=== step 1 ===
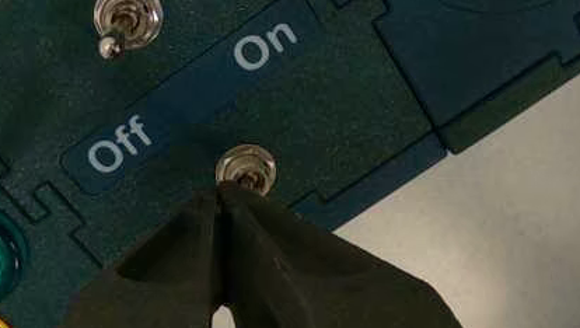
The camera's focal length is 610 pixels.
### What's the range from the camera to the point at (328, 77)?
About 16.6 centimetres.

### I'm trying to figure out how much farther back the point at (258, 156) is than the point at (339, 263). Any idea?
About 7.1 centimetres.

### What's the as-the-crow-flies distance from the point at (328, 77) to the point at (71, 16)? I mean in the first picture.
About 6.9 centimetres.

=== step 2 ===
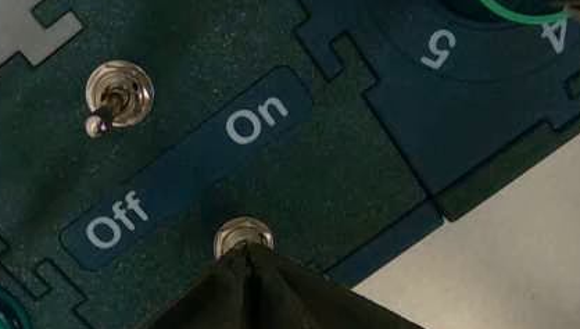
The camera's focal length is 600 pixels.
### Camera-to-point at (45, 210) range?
About 15.4 centimetres.

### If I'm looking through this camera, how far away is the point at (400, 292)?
About 28.9 centimetres.

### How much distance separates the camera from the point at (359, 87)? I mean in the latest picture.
About 16.4 centimetres.

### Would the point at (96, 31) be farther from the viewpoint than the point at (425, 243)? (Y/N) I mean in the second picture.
N.

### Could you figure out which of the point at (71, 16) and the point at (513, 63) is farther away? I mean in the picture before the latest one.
The point at (513, 63).

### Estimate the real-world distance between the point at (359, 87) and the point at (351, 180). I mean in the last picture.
About 2.6 centimetres.

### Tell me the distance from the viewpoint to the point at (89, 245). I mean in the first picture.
About 16.8 centimetres.

